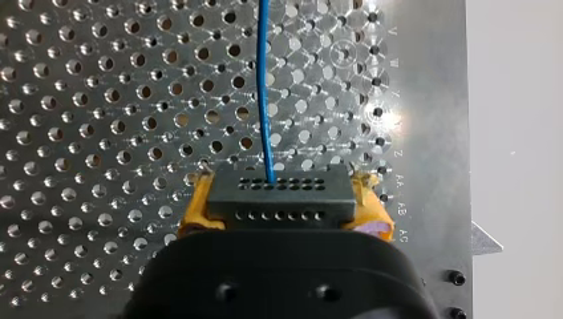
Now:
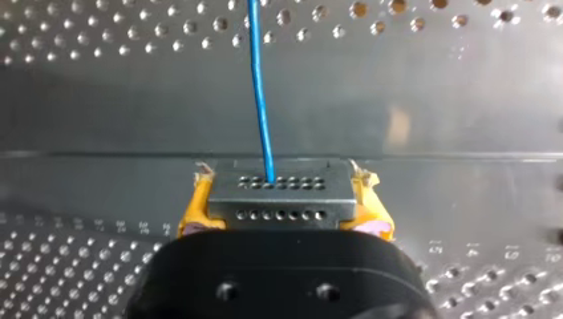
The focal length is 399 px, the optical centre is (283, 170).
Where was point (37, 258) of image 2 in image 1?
out of view
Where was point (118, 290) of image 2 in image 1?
out of view
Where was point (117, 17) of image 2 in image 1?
out of view
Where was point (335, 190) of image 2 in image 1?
moved
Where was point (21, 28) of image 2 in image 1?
out of view
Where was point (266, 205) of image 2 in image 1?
moved
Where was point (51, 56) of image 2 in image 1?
out of view
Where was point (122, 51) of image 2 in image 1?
out of view
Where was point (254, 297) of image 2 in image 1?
on the gripper
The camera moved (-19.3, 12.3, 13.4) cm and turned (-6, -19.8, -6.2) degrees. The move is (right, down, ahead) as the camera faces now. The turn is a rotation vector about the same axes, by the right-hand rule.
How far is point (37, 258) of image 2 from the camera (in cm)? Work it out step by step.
Same point in image 1: out of view, so can't triangulate
Depth: about 36.3 cm
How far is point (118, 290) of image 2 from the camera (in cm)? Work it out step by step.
Same point in image 1: out of view, so can't triangulate
Depth: about 34.7 cm
